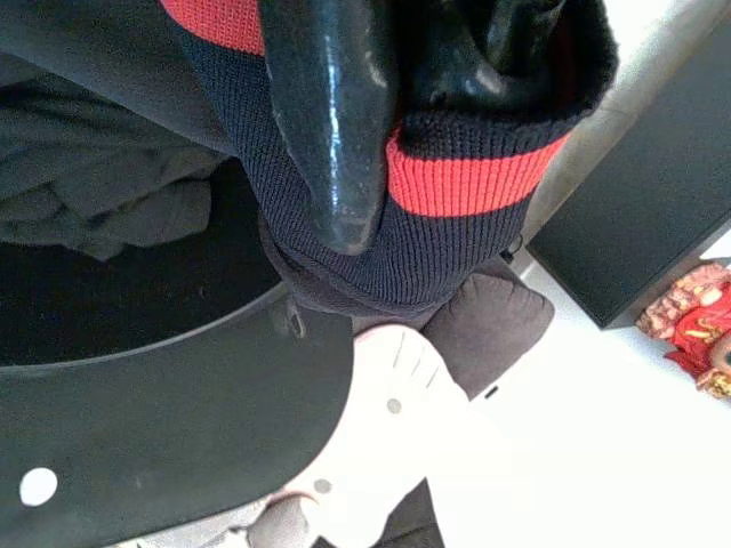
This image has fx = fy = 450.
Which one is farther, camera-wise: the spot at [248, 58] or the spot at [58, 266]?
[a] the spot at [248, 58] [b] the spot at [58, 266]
[b] the spot at [58, 266]
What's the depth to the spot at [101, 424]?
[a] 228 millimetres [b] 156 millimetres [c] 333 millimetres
[c] 333 millimetres
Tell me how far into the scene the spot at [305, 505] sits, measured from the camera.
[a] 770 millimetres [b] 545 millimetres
[a] 770 millimetres
